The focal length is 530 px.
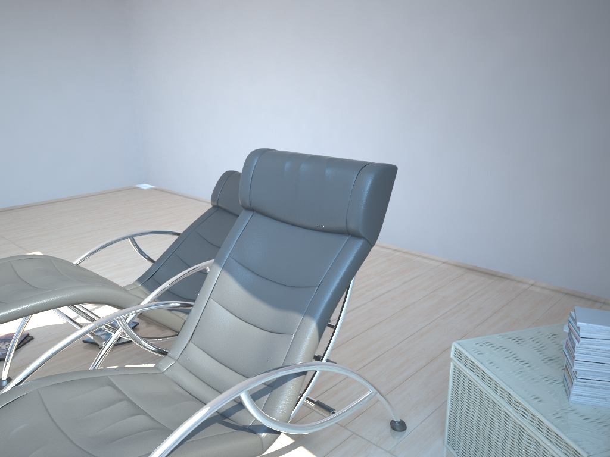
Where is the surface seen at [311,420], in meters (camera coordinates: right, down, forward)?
(0.03, 0.91, 2.51)

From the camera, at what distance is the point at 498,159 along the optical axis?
4048 mm

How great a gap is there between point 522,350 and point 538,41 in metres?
2.49

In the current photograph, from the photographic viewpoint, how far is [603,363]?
5.67 feet

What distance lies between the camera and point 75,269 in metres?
2.75

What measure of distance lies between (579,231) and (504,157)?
2.48 feet

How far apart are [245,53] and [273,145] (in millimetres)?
1041

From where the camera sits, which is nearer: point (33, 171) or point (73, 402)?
point (73, 402)

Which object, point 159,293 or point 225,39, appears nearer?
point 159,293

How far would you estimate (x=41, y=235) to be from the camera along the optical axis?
5449 millimetres

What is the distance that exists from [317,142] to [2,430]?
4055 millimetres

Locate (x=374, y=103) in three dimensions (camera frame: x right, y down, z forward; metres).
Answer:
(0.62, -1.11, 4.71)

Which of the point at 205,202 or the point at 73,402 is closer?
the point at 73,402

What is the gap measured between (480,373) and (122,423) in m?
1.31

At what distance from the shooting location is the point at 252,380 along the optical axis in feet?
5.41

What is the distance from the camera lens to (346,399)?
267 cm

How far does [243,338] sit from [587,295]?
9.29 ft

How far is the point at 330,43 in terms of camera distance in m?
4.90

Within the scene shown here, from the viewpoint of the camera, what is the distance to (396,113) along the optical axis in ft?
15.0

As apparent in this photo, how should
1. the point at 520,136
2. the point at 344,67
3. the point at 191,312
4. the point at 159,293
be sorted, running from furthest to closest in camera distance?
the point at 344,67 > the point at 520,136 > the point at 159,293 > the point at 191,312

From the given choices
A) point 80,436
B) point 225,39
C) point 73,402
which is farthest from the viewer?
point 225,39

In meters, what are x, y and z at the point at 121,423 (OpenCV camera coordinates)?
(-0.59, 0.64, 1.71)

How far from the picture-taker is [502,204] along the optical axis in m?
4.11
